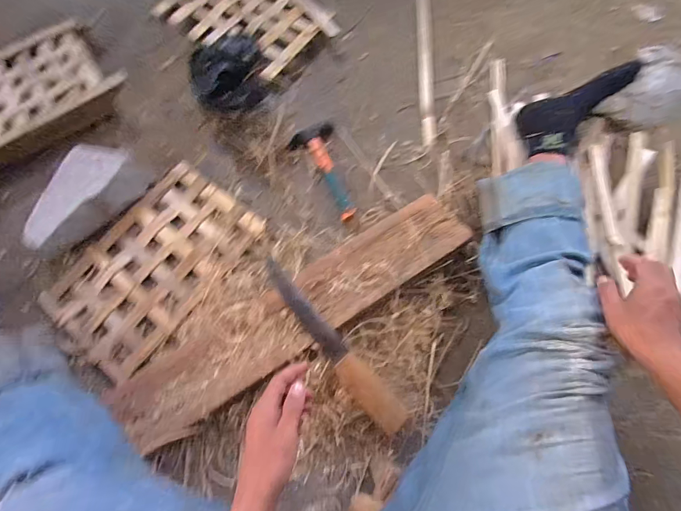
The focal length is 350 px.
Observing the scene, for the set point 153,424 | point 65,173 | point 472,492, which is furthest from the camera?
point 65,173

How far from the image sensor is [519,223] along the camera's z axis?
1.863 feet

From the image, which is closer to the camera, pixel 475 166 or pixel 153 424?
pixel 153 424

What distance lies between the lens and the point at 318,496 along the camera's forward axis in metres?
0.530

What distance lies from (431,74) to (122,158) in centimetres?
64.7

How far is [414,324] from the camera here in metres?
0.590

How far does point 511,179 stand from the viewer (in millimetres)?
615

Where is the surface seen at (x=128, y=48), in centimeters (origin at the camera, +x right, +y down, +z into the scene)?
(-45.3, -44.2, 75.3)

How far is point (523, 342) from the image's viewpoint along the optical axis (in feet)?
1.443

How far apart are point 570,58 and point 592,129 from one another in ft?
0.636

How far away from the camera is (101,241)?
0.636 m

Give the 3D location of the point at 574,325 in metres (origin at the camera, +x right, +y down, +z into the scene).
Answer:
(0.274, 0.082, 0.414)

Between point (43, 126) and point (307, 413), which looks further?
point (43, 126)

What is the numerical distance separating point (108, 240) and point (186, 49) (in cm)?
45.3

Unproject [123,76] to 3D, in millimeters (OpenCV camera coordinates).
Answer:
(-453, -374, 737)

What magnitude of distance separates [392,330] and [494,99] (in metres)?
0.541

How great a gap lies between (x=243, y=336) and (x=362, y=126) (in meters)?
0.474

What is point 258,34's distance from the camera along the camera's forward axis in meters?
0.767

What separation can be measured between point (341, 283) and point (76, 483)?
0.404m

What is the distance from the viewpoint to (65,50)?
71.4 cm

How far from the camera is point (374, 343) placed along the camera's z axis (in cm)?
57.9

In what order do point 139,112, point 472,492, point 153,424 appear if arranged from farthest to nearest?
point 139,112 → point 153,424 → point 472,492

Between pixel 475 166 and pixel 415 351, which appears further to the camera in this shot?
pixel 475 166
